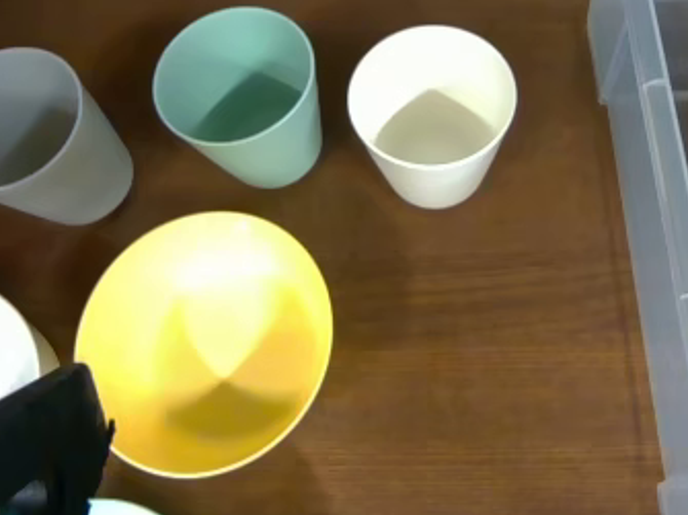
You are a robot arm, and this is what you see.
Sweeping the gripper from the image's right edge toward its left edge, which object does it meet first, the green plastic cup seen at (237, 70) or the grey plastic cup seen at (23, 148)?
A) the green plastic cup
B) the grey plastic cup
A) the green plastic cup
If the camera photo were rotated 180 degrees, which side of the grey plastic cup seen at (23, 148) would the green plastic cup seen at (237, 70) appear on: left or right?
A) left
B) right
A) left
